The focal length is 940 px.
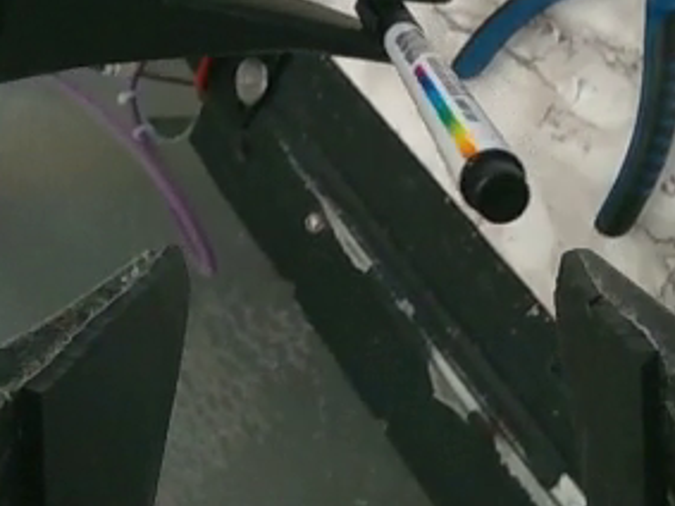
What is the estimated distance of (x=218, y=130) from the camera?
0.612 m

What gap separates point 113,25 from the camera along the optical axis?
0.213 meters

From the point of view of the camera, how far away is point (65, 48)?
0.209 metres

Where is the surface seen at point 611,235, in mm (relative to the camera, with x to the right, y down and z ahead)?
(115, -8, 386)

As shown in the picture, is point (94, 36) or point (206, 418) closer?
point (94, 36)

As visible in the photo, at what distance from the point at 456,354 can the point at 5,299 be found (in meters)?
0.535

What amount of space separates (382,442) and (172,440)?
210mm

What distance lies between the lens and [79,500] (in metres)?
0.104

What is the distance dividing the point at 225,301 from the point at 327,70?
0.566 feet

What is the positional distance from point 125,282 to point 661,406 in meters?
0.071

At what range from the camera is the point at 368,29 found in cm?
24.1

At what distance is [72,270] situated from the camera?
770mm

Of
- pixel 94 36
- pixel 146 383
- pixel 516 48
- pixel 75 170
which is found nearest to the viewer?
pixel 146 383

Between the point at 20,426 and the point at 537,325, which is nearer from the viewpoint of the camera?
the point at 20,426

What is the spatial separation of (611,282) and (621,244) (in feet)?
0.947

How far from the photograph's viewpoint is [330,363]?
1.783ft

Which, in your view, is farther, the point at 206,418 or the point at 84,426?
the point at 206,418

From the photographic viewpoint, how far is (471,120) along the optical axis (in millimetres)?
156

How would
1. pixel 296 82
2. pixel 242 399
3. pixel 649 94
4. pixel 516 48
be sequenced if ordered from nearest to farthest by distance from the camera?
pixel 649 94 → pixel 516 48 → pixel 296 82 → pixel 242 399

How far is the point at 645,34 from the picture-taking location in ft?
1.187

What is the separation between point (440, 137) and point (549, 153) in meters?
0.275

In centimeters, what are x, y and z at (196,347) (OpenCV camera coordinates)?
(-9.3, 6.1, 64.4)

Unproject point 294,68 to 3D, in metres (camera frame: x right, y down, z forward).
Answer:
(-0.025, -0.110, 0.551)
